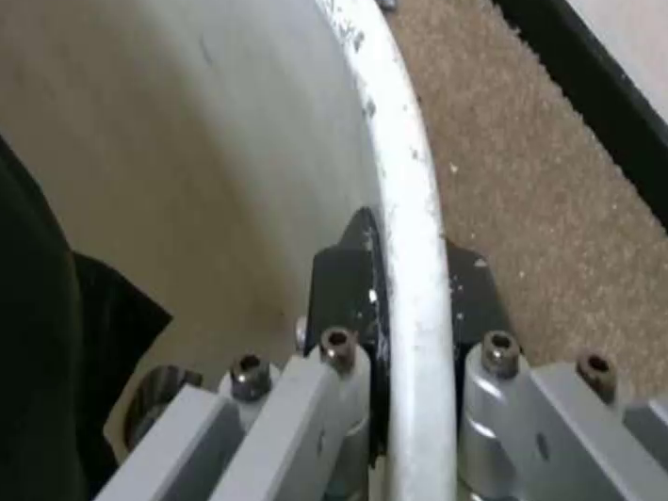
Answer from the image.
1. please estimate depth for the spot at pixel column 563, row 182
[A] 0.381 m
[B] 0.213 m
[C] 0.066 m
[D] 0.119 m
[A]
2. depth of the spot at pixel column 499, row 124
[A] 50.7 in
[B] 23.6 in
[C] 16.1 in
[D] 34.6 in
[C]
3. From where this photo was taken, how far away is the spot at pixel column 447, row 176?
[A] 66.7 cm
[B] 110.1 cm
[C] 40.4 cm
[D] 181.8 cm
[C]
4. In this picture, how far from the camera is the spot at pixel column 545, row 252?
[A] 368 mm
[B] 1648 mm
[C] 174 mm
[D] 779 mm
[A]
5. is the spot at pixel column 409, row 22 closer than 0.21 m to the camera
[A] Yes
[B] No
[B]
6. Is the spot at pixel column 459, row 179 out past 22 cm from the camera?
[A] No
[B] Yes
[B]
